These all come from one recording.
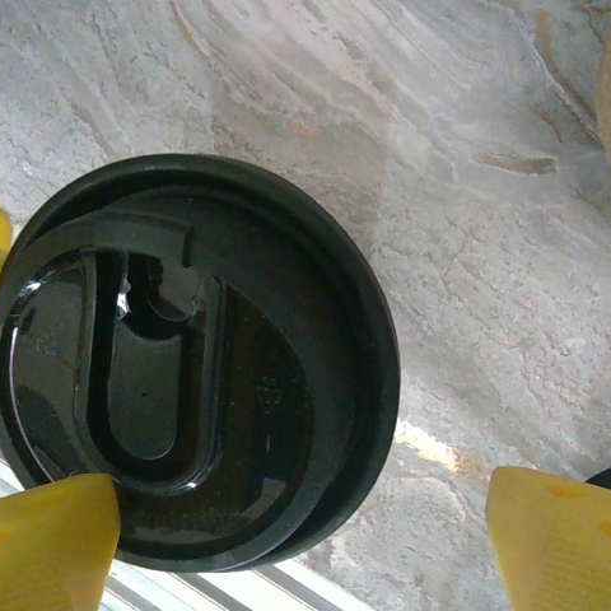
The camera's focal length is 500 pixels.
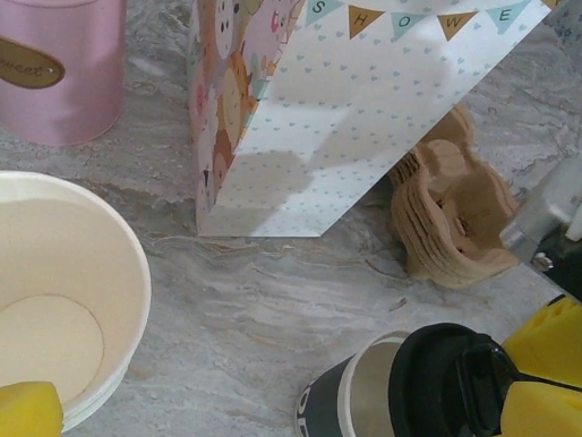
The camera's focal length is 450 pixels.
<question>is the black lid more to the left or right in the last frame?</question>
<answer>right</answer>
